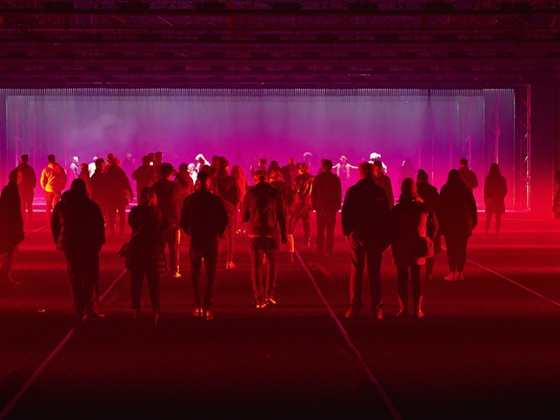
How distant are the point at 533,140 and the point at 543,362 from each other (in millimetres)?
34911

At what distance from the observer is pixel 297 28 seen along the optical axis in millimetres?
29427

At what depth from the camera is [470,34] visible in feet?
110

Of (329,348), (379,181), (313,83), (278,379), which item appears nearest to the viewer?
(278,379)

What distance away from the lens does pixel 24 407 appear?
8548mm

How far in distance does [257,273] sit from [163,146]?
1308 inches

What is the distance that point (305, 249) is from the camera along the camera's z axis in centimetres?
2535

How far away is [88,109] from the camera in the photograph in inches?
1874

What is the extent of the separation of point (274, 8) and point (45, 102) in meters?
25.8

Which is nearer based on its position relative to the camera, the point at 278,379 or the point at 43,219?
the point at 278,379

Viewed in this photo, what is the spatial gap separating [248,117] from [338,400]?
129 ft

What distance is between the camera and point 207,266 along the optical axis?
13.8m

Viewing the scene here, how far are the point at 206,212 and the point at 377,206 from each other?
2.15 meters

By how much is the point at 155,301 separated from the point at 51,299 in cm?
319

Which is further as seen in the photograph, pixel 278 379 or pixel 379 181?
pixel 379 181

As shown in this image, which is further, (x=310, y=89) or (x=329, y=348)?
(x=310, y=89)

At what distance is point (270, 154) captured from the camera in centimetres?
4843

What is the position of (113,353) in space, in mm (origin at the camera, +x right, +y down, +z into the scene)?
(-1733, 1494, 11228)

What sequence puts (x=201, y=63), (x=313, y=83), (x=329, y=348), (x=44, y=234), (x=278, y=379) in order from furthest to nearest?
(x=313, y=83)
(x=201, y=63)
(x=44, y=234)
(x=329, y=348)
(x=278, y=379)

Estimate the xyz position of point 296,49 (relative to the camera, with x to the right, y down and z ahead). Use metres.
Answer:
(0.55, -5.27, 35.58)

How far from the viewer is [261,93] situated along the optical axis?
47308mm

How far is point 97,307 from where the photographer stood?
14100 millimetres

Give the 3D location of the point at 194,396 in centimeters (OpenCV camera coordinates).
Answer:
(-72, 156, 904)
